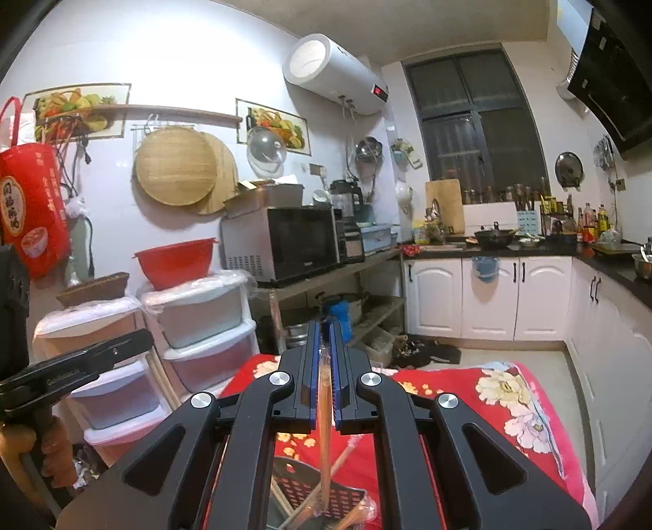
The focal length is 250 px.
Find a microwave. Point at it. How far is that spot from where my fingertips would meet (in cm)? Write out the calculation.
Where the fingertips would meet: pixel (325, 336), depth: about 12.9 cm
Microwave: pixel (279, 245), depth: about 88.1 cm
Forward = object depth - fingertip depth = 88.1 - 12.9 = 75.2 cm
Right of the fingertips: about -15.8 cm
Down from the fingertips: about -11.6 cm
Total distance = sqrt(forward^2 + right^2 + down^2) = sqrt(75.2^2 + (-15.8)^2 + (-11.6)^2) = 77.7 cm
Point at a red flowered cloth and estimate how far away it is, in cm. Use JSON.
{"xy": [503, 392], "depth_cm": 39.4}
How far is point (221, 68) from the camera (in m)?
0.97
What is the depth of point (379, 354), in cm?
136.1
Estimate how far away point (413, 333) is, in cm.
180.6
